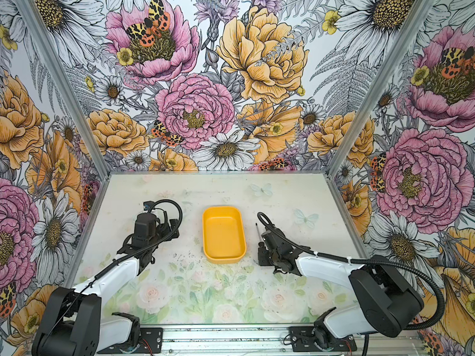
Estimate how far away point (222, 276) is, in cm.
89.2
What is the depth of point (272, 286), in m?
0.867
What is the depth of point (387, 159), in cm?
89.1
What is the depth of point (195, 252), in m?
0.956
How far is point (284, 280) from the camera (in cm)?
87.8
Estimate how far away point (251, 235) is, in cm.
99.9
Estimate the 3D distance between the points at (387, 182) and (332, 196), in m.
0.276
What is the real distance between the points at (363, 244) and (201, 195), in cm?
75.0
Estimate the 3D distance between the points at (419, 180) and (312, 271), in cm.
49.7
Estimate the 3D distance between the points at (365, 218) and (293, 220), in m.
0.294
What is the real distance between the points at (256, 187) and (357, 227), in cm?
48.8
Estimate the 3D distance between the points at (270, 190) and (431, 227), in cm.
59.6
